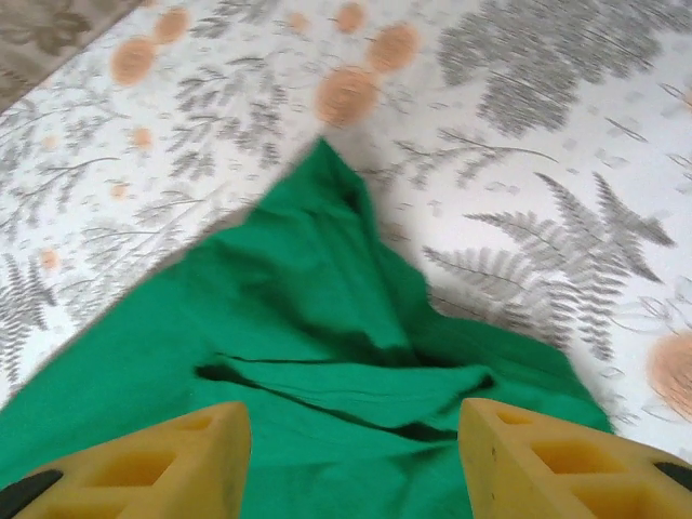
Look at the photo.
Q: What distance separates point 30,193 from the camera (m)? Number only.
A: 0.333
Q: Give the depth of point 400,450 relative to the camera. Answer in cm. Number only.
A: 20.4
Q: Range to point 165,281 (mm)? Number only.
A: 261
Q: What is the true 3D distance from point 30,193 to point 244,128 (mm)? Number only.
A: 194
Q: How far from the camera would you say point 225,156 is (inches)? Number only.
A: 11.2
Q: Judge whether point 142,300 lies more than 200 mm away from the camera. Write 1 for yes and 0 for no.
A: 1
